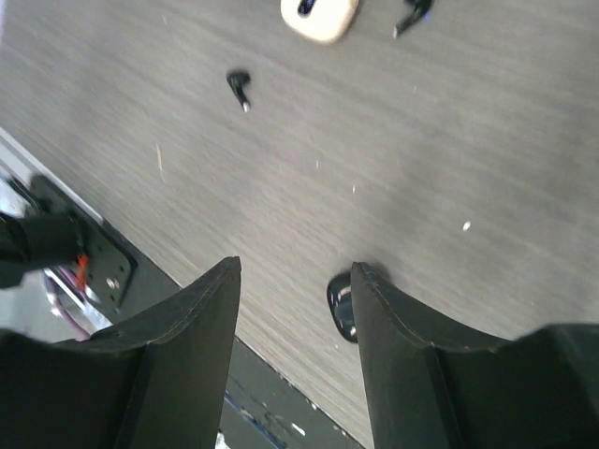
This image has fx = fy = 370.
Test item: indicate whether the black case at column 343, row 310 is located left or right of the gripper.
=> Right.
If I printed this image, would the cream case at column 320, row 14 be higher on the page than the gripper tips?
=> Yes.
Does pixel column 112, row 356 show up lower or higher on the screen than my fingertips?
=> Lower.
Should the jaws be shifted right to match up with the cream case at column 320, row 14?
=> Yes.
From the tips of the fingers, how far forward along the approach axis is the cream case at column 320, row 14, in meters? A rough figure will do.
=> Around 0.18 meters.
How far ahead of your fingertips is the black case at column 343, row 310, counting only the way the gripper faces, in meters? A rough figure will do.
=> Around 0.04 meters.
